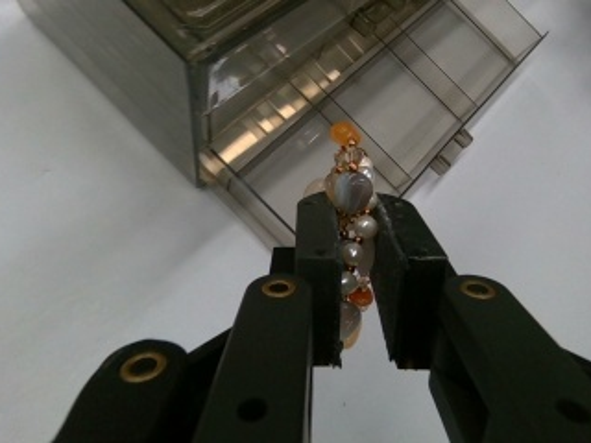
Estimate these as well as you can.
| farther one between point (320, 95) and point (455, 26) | Point (455, 26) |
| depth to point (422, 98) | 25.3 centimetres |
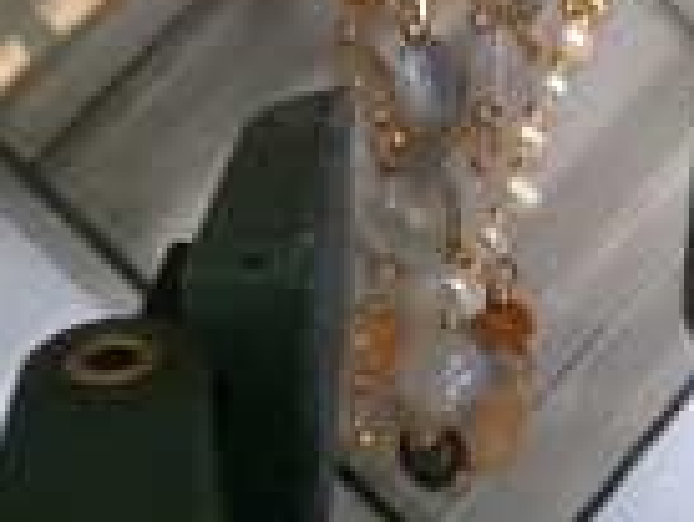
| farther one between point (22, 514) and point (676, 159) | Point (676, 159) |
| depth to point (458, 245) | 12.7 centimetres |
